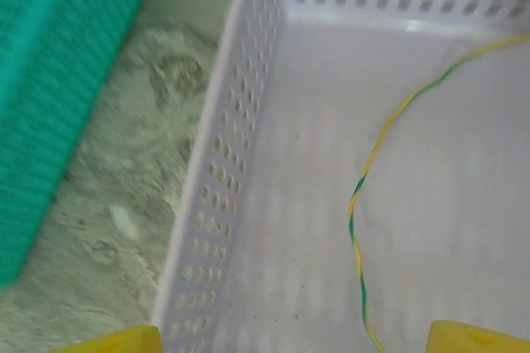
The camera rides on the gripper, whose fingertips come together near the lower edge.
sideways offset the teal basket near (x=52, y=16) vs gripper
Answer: 13.3 cm to the left
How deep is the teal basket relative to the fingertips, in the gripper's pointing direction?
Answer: 16.7 cm
